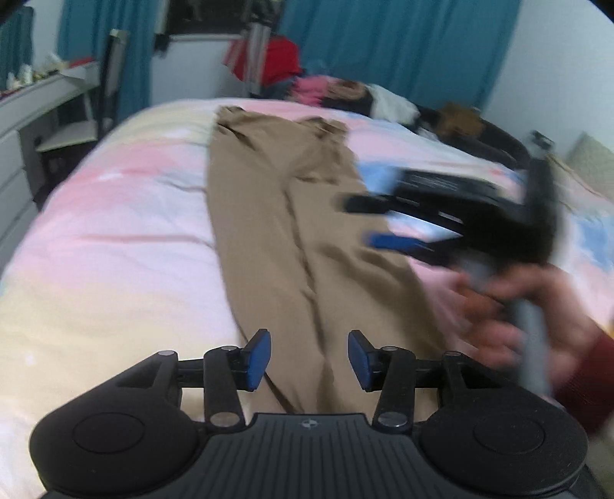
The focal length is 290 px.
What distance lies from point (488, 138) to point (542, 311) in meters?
1.93

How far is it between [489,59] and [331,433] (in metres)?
2.48

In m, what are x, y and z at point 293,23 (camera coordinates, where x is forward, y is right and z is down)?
(1.193, -0.091, -1.375)

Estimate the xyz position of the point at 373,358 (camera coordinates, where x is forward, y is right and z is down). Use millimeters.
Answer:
(101, 24, 34)

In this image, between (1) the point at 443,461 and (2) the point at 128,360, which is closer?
(1) the point at 443,461

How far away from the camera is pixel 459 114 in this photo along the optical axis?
4.984ft

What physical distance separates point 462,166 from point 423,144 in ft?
0.48

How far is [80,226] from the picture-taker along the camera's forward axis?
27.5 centimetres

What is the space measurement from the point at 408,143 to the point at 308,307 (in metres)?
0.65

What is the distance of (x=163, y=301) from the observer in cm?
24.3

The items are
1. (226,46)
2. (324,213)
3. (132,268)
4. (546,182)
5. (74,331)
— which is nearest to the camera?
(546,182)

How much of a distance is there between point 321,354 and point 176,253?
0.18 metres

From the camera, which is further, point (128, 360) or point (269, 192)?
point (269, 192)

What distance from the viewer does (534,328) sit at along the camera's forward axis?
6.73 inches

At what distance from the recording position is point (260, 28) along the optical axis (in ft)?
2.95

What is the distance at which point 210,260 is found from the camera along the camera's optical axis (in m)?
0.29

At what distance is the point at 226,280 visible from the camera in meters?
0.28

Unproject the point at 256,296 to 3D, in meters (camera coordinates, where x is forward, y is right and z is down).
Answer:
(0.272, -0.051, 0.029)

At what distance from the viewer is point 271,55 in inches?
44.16

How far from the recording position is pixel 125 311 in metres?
0.22

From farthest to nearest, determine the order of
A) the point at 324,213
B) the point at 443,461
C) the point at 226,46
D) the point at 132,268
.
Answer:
the point at 226,46 → the point at 324,213 → the point at 132,268 → the point at 443,461

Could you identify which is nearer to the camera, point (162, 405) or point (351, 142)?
point (162, 405)

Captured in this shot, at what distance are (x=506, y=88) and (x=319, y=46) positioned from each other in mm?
1395
